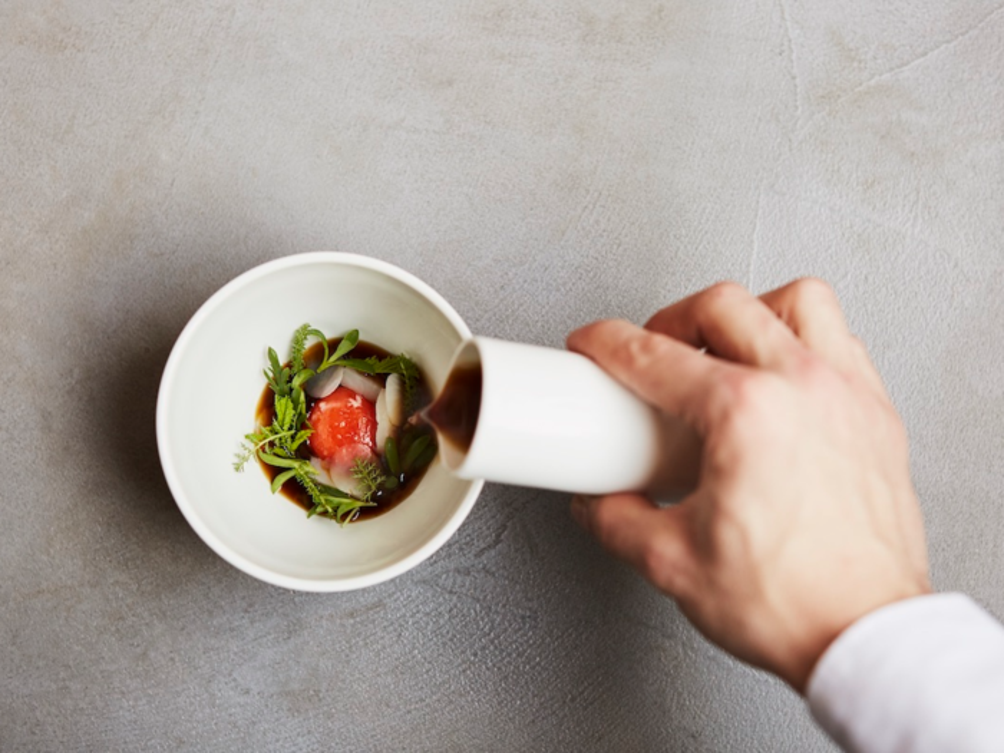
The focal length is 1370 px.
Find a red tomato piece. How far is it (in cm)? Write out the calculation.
Pixel: (343, 428)
Endpoints: (340, 466), (346, 387)
Span in pixels = √((346 - 340)² + (466 - 387)²) = 79 px
Physical span ≈ 3.3 cm
Depth = focal length × physical span / span in pixels = 1370 × 3.3 / 79 = 57.2 cm
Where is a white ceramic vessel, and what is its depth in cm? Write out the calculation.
Pixel: (237, 387)
Endpoints: (297, 588), (303, 256)
Span in pixels = √((303 - 297)² + (588 - 256)²) = 332 px
Physical span ≈ 13.0 cm
Depth = focal length × physical span / span in pixels = 1370 × 13.0 / 332 = 53.6 cm
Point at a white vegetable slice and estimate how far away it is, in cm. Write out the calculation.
Pixel: (382, 422)
Endpoints: (382, 453), (383, 390)
Span in pixels = √((383 - 382)² + (453 - 390)²) = 63 px
Physical span ≈ 2.6 cm
Depth = focal length × physical span / span in pixels = 1370 × 2.6 / 63 = 56.5 cm
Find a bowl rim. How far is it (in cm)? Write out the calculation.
Pixel: (174, 472)
Endpoints: (283, 257), (317, 590)
Span in pixels = √((317 - 283)² + (590 - 257)²) = 335 px
Physical span ≈ 12.5 cm
Depth = focal length × physical span / span in pixels = 1370 × 12.5 / 335 = 51.1 cm
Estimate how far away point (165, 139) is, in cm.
62.5
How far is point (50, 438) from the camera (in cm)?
60.2
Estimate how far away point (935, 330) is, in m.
0.65
